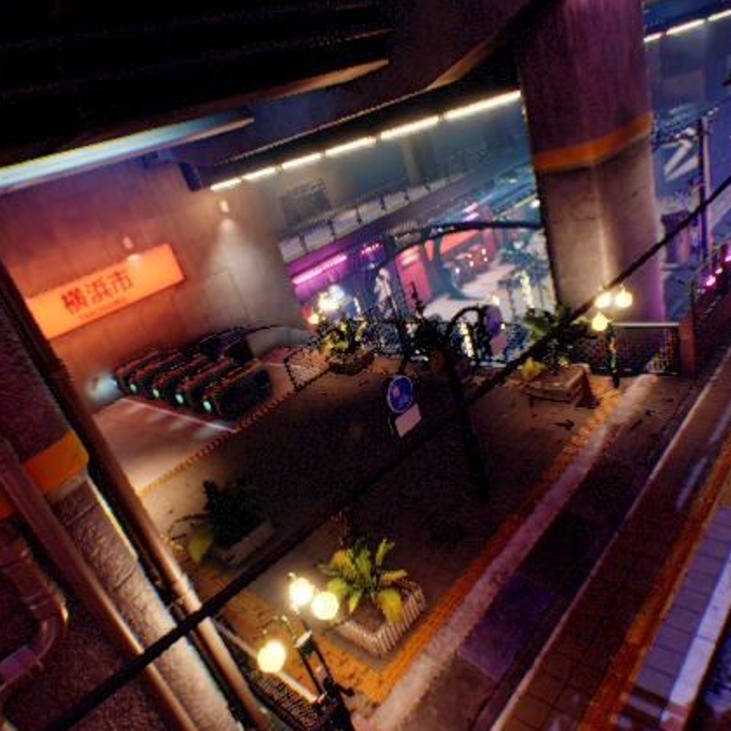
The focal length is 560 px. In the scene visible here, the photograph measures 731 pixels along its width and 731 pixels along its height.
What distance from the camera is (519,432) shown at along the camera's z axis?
38.2ft

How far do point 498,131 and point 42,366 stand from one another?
65.0 meters

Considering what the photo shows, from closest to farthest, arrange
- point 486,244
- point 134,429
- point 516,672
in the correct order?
point 516,672, point 134,429, point 486,244

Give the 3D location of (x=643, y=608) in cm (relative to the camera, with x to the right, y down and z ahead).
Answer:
(372, 327, 733)

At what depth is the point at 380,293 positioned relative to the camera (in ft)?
123

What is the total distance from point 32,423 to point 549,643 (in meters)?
6.68

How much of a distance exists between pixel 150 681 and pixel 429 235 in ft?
89.6

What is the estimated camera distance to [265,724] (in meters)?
7.00

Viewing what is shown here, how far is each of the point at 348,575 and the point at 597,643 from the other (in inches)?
134

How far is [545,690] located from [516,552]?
215 centimetres

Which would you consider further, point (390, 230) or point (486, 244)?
point (486, 244)

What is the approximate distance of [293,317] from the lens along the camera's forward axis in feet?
90.7

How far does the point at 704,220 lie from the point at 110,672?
20.2 metres

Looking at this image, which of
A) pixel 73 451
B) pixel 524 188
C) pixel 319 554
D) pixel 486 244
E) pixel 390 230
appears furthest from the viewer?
pixel 486 244

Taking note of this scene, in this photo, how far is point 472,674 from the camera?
7.03 metres

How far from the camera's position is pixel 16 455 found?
4.26 meters

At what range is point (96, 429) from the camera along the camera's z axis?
538 centimetres

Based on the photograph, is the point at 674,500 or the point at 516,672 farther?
the point at 674,500

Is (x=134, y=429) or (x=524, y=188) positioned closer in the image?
(x=134, y=429)

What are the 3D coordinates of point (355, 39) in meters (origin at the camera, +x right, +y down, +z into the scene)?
(-0.20, -6.71, 11.78)

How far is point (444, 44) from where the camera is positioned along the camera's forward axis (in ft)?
38.6

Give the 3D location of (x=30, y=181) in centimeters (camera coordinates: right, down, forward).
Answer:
(-783, -426, 1321)

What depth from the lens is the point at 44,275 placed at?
19940 millimetres
